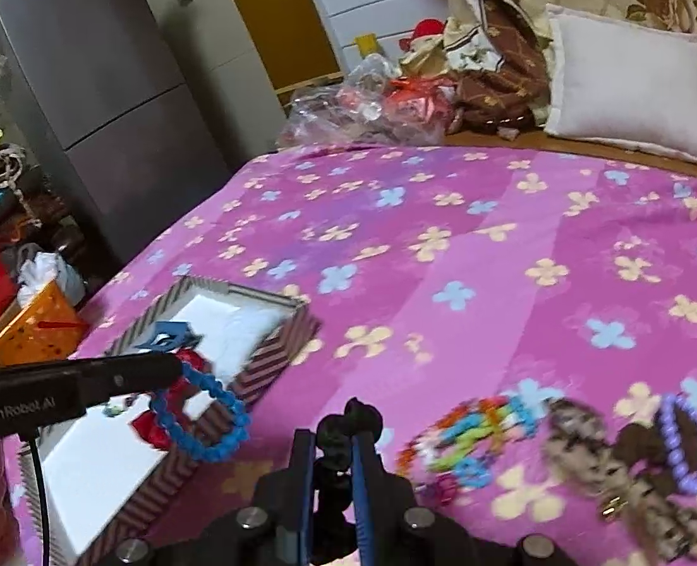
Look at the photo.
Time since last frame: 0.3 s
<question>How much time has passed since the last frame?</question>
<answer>0.3 s</answer>
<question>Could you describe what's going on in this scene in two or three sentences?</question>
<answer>A robot gripper is working over a bed with a floral cover, where hair ties and beaded accessories are laid out. Another arm or gripper on the left has a blue beaded loop at its tip, above an open box holding a few items. Plastic bags, bundled fabric and a pale cushion sit at the back.</answer>
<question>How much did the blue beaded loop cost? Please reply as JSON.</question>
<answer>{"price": null, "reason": "The photo doesn't show what it cost, so I can't tell."}</answer>
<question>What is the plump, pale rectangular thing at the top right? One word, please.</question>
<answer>Cushion</answer>
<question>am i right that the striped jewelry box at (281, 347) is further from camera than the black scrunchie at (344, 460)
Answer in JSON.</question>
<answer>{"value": true}</answer>
